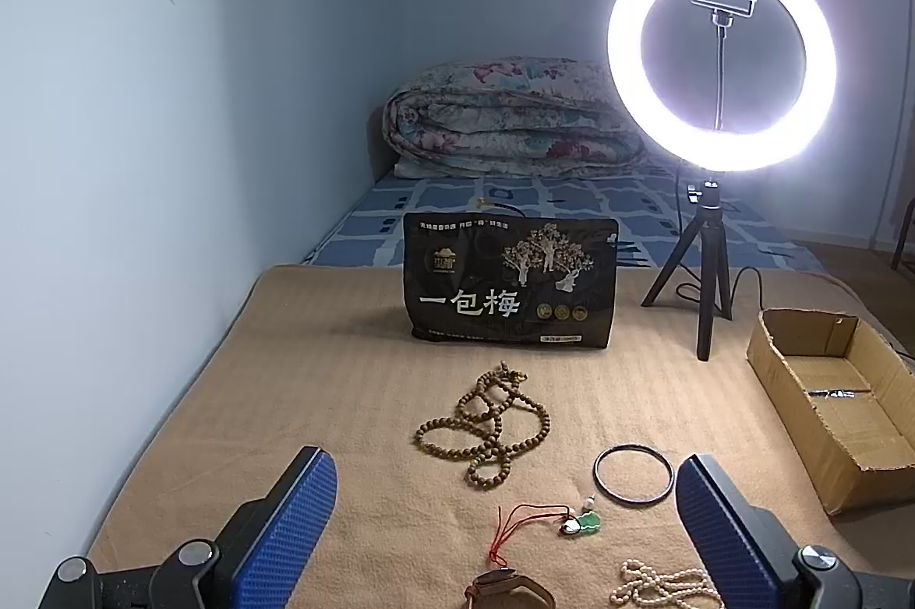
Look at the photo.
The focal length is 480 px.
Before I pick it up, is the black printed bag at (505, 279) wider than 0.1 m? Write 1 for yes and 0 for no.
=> 1
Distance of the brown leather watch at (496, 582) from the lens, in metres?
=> It's about 0.28 m away.
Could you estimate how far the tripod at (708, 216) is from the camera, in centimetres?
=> About 51 cm from the camera.
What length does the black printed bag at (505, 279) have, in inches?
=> Probably 9 in.
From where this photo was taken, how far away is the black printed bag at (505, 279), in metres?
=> About 0.53 m.
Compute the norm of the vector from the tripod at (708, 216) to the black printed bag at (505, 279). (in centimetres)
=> Roughly 25 cm.
